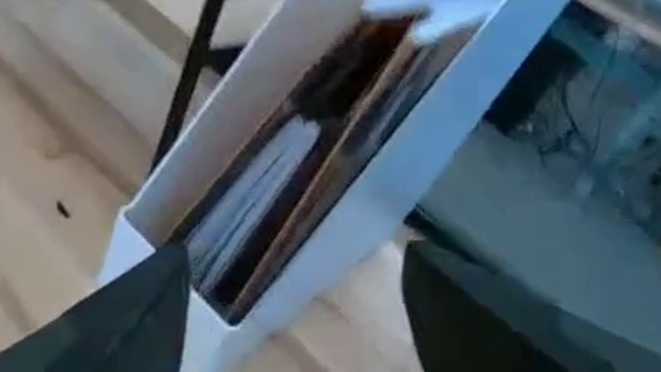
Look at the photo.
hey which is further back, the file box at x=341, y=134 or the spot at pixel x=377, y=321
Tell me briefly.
The spot at pixel x=377, y=321, I'd say.
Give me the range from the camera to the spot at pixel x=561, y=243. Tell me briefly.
2.565 m from the camera.
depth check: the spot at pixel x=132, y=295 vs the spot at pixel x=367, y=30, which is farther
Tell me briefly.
The spot at pixel x=367, y=30 is farther.
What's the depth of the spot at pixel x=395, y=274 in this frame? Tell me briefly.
Roughly 0.461 m.
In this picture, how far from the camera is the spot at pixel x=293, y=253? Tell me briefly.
Approximately 0.276 m.
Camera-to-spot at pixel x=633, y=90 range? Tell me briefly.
About 3.062 m from the camera.
